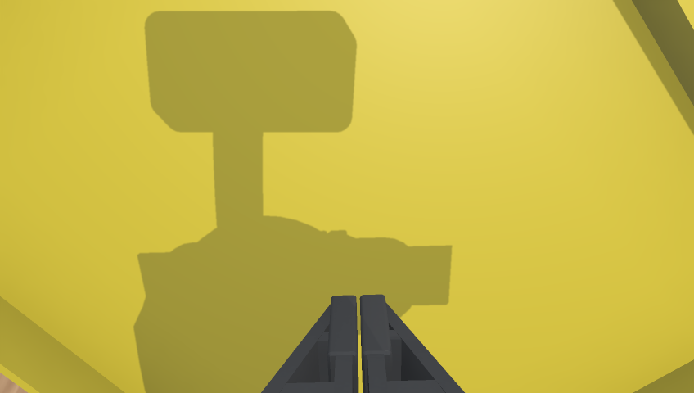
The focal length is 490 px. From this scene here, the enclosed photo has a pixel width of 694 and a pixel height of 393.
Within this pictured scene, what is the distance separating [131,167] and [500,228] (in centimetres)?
12.4

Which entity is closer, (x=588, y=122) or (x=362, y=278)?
(x=588, y=122)

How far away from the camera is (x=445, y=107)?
0.150 m

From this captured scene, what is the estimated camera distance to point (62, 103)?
0.151m

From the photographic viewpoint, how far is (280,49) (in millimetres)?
144

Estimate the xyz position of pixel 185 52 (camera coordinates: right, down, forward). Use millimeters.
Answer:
(-48, -43, 145)

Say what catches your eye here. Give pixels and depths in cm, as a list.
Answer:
- tray [346,182]: 15.9 cm

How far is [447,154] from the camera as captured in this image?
15.5 cm

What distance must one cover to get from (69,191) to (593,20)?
17.2 centimetres

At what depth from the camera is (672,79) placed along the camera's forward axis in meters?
0.146

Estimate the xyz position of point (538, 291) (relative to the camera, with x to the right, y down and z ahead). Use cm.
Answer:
(6.9, 3.4, 17.4)

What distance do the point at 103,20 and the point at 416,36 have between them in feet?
0.299

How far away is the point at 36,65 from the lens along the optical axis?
0.146 m

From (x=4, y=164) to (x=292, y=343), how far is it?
0.115 meters

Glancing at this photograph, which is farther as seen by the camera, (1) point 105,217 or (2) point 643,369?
(2) point 643,369

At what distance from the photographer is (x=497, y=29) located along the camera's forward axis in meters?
0.141

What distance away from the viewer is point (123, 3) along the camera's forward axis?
14.0 cm

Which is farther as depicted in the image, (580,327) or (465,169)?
(580,327)
